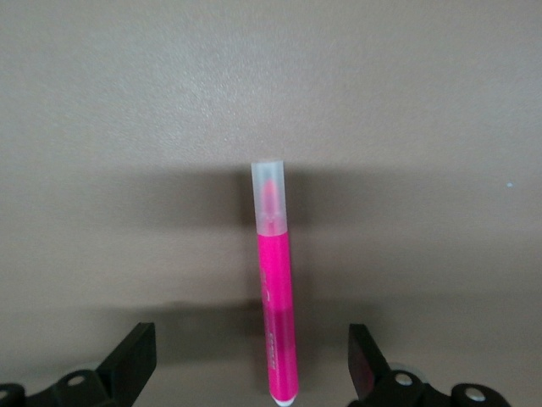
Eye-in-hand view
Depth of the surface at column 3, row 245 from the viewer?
Roughly 16.1 cm from the viewpoint.

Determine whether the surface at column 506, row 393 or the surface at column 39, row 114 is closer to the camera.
The closer one is the surface at column 39, row 114.

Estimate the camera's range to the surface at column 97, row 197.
It's roughly 16.0 cm from the lens.

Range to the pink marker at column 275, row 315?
Depth: 16.8 cm.

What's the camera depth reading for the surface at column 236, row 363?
I'd estimate 18.3 cm.

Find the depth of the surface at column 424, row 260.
That's 17.9 cm.

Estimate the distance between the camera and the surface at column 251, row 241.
Its depth is about 17.0 cm.

